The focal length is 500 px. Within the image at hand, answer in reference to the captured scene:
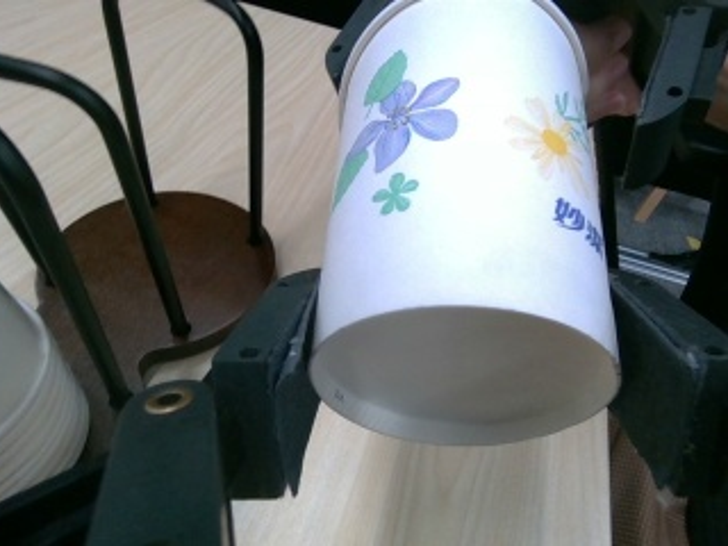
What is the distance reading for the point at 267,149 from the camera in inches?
13.78

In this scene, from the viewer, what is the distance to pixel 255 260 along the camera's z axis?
262 millimetres

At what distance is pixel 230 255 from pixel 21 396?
123 millimetres

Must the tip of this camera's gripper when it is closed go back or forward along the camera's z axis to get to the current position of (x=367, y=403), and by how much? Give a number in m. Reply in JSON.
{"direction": "back", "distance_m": 0.024}

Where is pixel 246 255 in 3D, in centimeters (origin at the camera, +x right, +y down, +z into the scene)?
(-6.0, -0.9, 26.4)

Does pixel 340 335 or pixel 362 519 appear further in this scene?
pixel 362 519

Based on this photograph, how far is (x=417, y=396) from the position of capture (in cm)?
8.4

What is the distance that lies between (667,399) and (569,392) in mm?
16

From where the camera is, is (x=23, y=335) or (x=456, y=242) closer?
(x=456, y=242)

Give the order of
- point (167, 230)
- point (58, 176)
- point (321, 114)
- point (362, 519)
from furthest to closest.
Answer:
point (321, 114) → point (58, 176) → point (167, 230) → point (362, 519)

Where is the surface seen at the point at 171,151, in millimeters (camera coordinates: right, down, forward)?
(-125, -80, 336)

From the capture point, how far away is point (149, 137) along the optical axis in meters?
0.343

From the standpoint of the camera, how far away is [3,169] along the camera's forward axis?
4.91 inches

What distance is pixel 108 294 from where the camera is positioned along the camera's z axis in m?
0.237

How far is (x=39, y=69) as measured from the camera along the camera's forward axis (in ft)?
0.458

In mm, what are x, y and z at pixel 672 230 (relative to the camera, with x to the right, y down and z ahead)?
(963, -132, 1451)

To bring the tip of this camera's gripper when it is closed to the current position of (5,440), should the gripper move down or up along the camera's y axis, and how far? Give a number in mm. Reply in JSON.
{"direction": "down", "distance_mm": 40}

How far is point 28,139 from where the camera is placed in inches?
12.81

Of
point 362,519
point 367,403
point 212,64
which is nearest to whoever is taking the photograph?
point 367,403

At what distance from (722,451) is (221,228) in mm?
251

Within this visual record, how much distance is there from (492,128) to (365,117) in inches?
1.04

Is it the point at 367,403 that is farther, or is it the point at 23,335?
the point at 23,335

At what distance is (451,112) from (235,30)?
18.13 inches

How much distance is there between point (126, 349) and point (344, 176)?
16.9 cm

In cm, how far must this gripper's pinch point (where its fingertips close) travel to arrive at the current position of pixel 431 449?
12.2

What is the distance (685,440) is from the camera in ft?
0.199

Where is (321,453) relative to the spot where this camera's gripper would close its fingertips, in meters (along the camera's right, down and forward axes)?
(-0.038, 0.067, 0.095)
